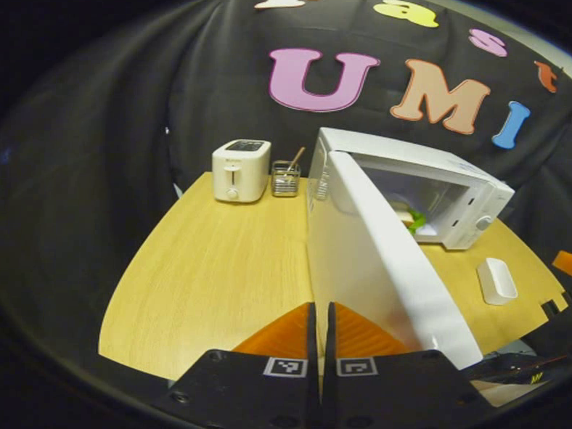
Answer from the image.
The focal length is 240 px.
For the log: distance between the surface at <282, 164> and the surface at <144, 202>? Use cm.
About 46.5cm, straight-line.

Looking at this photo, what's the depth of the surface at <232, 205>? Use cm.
The surface at <232, 205> sits about 59.8cm away.

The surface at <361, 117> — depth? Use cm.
Estimated at 64.9cm.

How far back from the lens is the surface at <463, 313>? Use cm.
It's 33.4cm away.

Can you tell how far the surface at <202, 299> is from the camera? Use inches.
That's 13.0in.

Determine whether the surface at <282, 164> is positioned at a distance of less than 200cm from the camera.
Yes.

